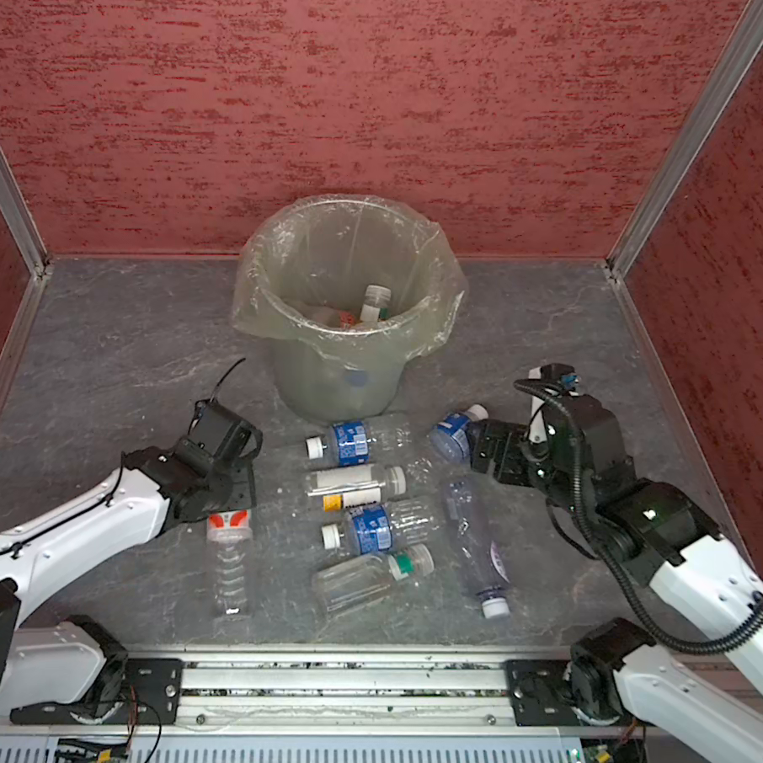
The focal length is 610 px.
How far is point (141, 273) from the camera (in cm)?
122.3
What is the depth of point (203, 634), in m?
0.806
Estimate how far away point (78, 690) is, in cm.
62.7
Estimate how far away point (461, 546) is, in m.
0.865
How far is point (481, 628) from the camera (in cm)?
81.2
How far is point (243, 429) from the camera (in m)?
0.707
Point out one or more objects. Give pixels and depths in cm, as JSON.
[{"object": "clear plastic bin liner", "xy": [356, 283], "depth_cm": 101.0}, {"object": "tall clear bottle white cap", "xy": [483, 541], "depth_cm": 88.5}, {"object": "grey mesh waste bin", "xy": [344, 292], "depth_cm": 102.1}]
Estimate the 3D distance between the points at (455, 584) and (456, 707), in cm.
14.8
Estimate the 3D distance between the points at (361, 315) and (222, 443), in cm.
39.2
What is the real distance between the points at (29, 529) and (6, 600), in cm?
7.3
